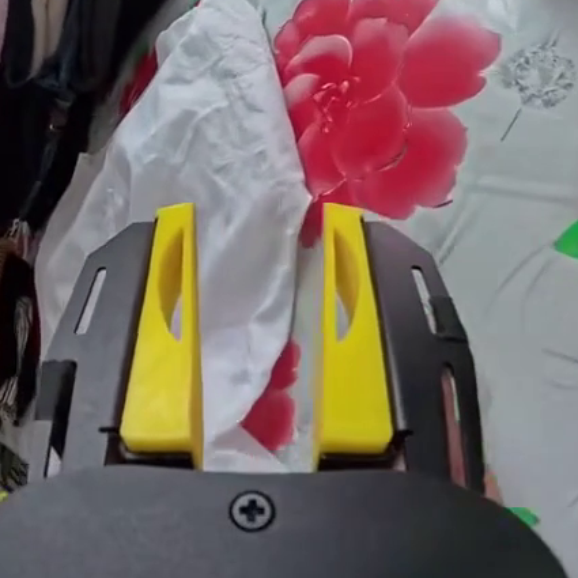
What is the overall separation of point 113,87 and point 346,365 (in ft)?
2.122

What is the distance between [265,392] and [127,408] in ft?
0.567

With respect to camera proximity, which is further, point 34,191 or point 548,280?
point 34,191

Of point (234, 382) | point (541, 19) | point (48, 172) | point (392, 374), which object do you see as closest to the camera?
point (392, 374)

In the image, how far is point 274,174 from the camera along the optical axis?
8.47 inches

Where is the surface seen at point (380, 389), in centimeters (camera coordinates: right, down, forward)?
(1.8, 2.0, 7.3)

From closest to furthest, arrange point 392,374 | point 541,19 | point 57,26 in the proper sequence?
point 392,374
point 541,19
point 57,26

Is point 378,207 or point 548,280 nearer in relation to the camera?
point 548,280

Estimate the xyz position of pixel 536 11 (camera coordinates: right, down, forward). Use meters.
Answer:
(0.126, -0.123, 0.129)

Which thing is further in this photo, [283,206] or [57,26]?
[57,26]

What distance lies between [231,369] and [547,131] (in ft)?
0.656

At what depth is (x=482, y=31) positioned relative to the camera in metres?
0.150

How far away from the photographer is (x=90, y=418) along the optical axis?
6.3cm

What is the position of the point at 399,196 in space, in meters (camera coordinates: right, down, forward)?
(0.056, -0.044, 0.183)

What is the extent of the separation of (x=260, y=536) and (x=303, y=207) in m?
0.188

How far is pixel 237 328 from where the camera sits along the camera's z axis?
22.9 centimetres

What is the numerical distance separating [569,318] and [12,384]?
83.5cm

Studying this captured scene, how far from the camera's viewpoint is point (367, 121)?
19.7 cm

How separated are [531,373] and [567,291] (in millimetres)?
34

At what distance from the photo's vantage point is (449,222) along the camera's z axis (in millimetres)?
164

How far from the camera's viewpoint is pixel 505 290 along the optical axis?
0.146m

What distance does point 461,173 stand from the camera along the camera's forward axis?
0.161 metres

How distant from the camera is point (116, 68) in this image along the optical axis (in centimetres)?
53.0
